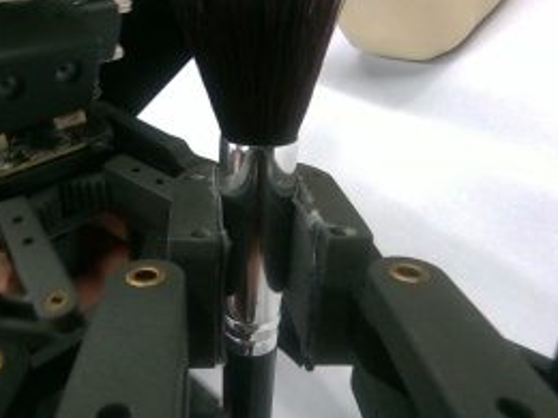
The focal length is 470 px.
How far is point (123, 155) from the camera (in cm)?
16.6
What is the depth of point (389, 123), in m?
0.25
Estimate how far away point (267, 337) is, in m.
0.09
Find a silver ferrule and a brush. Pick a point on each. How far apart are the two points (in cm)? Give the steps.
Silver ferrule: at (256, 168), depth ≈ 8.8 cm
Brush: at (256, 9), depth ≈ 7.3 cm
Difference across the image ≈ 2.3 cm
Depth difference = 8.8 − 7.3 = 1.5 cm
Distance = √(difference across the image² + depth difference²) = √(2.3² + 1.5²) = 2.7 cm
